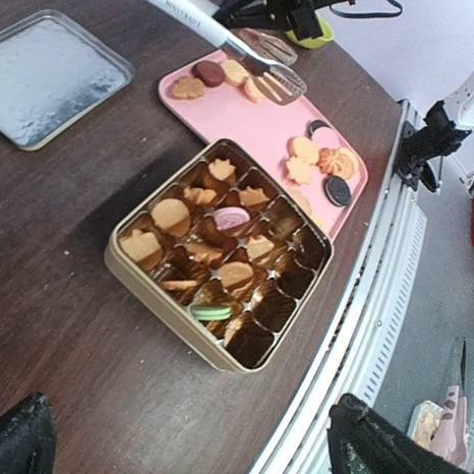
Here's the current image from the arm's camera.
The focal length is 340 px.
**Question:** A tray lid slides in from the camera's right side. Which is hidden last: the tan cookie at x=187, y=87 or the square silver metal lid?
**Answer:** the square silver metal lid

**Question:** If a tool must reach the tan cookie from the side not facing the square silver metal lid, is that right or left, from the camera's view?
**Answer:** right

